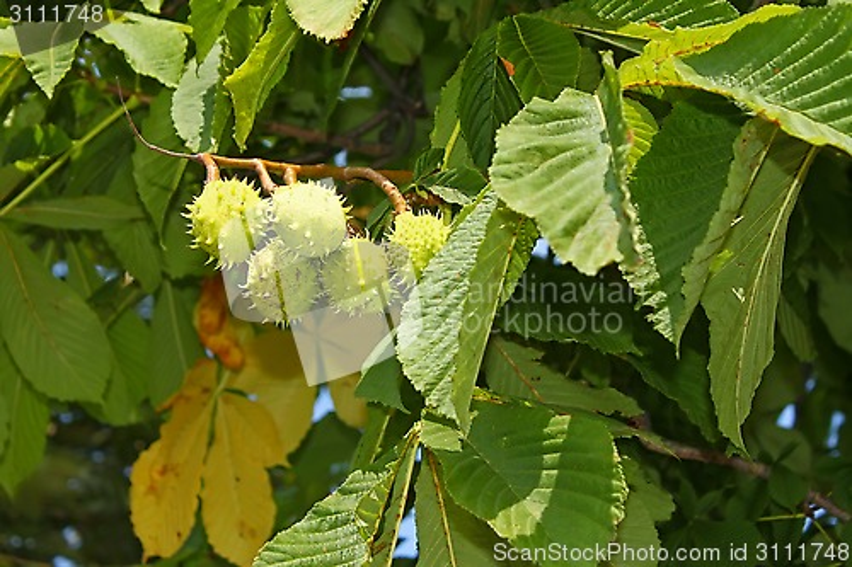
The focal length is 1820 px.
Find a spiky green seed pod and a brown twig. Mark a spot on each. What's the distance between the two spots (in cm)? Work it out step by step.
Spiky green seed pod: pixel (227, 220), depth ≈ 101.7 cm
Brown twig: pixel (288, 171), depth ≈ 103.3 cm
Gap across the image ≈ 4.4 cm
Depth gap = 103.3 - 101.7 = 1.6 cm
Distance = √(gap across the image² + depth gap²) = √(4.4² + 1.6²) = 4.7 cm
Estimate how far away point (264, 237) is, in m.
1.024
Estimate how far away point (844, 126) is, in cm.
87.8
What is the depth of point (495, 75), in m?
1.111
